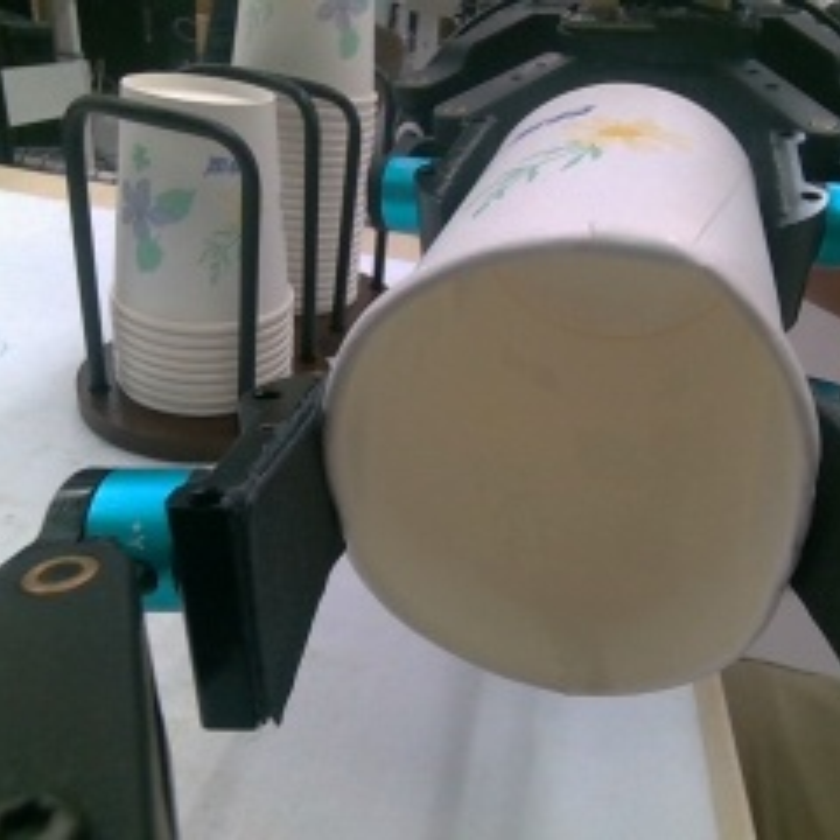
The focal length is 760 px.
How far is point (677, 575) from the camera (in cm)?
9.2
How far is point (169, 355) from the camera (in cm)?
29.0
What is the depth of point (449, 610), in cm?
9.9
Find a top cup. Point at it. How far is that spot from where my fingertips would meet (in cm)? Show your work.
Where the fingertips would meet: at (547, 469), depth ≈ 11.4 cm
Top cup: at (306, 40), depth ≈ 33.1 cm
Ahead = object depth - fingertip depth = 33.1 - 11.4 = 21.7 cm
Right of the fingertips ≈ -8.7 cm
Down from the fingertips ≈ -17.3 cm
Distance = √(ahead² + right² + down²) = √(21.7² + (-8.7)² + (-17.3)²) = 29.1 cm
